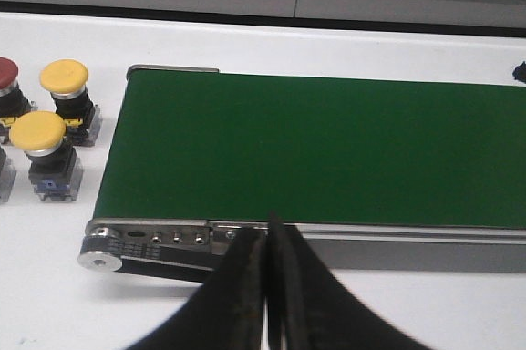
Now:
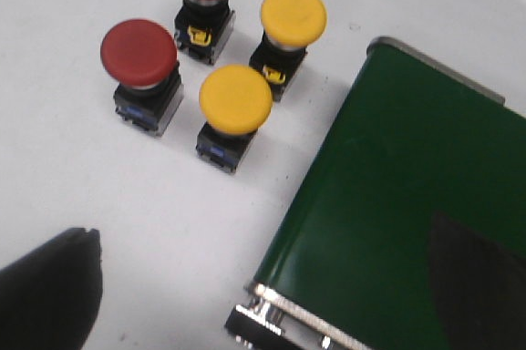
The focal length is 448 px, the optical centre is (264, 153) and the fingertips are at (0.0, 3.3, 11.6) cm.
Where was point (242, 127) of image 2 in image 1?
[49, 142]
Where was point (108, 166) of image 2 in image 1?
out of view
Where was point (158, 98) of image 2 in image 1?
out of view
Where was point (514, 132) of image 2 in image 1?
[228, 81]
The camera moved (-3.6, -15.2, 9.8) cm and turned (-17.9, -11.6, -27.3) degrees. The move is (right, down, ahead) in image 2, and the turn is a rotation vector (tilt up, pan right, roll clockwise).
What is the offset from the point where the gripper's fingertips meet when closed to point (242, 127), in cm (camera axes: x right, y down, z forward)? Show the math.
Match in image 1: (49, 142)
Lens distortion: small
Corrected for the turn = (49, 142) rotated by (17.9, 11.6, 27.3) degrees = (198, -74)
Shift in y = -74 − 127 = -201 px
Pixels from centre = -74 − 153 = -227 px
Depth = (focal length × move down − pixels from centre × move ahead) / shift = (448 × (-15.2) − (-227) × 9.8) / (-201) = (-6809.6 − (-2224.6)) / (-201) = -4585 / (-201) = 22.8 cm
Right of the camera = (x − centre x) × depth / focal length = (242 − 264) × 22.8 / 448 = -1.1 cm
Down from the camera = (y − centre y) × depth / focal length = (127 − 153) × 22.8 / 448 = -1.3 cm
From the fingertips = (right, down, depth) − fingertips = (-1.1, -1.3, 22.8) − (0.0, 3.3, 11.6) = (-1.1, -4.6, 11.2) cm
If I closed now, would that point be between the fingertips? no
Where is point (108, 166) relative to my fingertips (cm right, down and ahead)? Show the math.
Match in image 1: out of view, so can't triangulate
Depth by eye ≈ 28.9 cm
Right of the camera = (x − centre x) × depth / focal length = (108 − 264) × 28.9 / 448 = -10.1 cm
Down from the camera = (y − centre y) × depth / focal length = (166 − 153) × 28.9 / 448 = 0.8 cm
From the fingertips = (right, down, depth) − fingertips = (-10.1, 0.8, 28.9) − (0.0, 3.3, 11.6) = (-10.1, -2.5, 17.3) cm
If I closed now, would that point be between the fingertips? no
